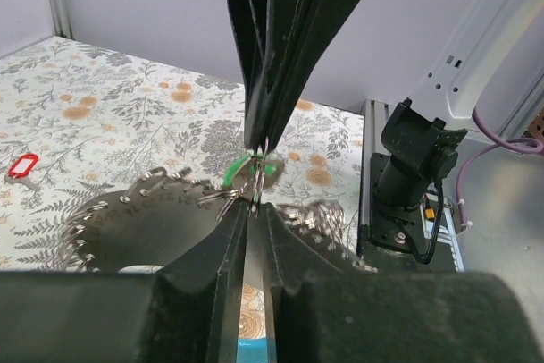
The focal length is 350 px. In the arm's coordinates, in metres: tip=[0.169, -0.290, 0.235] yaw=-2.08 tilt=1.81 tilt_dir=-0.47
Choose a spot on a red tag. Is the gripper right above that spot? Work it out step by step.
Red tag: at (27, 162)
Spot straight below the gripper: below the picture
Offset right in the picture ≈ -0.279 m
Offset up in the picture ≈ 0.264 m
Picture right, in the arm's axes = (cos(yaw), sin(yaw)) = (cos(-2.08), sin(-2.08)) = (-0.487, -0.873)
Picture up, in the arm's axes = (-sin(yaw), cos(yaw)) = (0.873, -0.487)
Move = offset right · picture right + offset up · picture up = -0.279 · (-0.487, -0.873) + 0.264 · (0.873, -0.487) = (0.366, 0.115) m
Goal = tip + move = (0.169, -0.290) + (0.366, 0.115) = (0.535, -0.175) m
Length of the move = √(0.366² + 0.115²) = 0.384 m
Lined up (within 0.02 m)? 0.384 ≥ 0.02, so no
